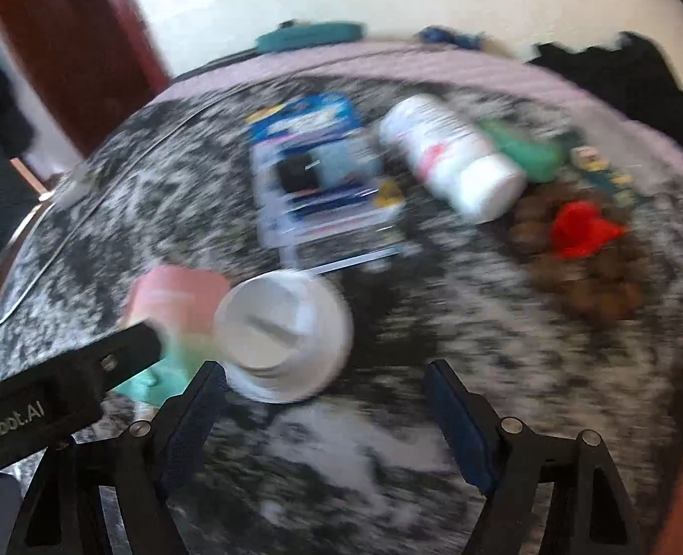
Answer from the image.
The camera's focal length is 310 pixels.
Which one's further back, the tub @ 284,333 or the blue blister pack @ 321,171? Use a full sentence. Of the tub @ 284,333 and the blue blister pack @ 321,171, the one farther from the camera is the blue blister pack.
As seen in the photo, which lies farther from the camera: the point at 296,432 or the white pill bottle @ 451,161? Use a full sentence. In this photo, of the point at 296,432 and the white pill bottle @ 451,161, the more distant one is the white pill bottle @ 451,161.
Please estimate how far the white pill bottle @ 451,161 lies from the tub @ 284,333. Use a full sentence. The direct distance between the white pill bottle @ 451,161 and the tub @ 284,333 works out to 12.2 cm.
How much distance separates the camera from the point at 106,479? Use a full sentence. From the viewpoint of this photo, the point at 106,479 is 4.8 cm away.
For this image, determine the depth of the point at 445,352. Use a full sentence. From the lens, the point at 445,352 is about 12.3 cm away.
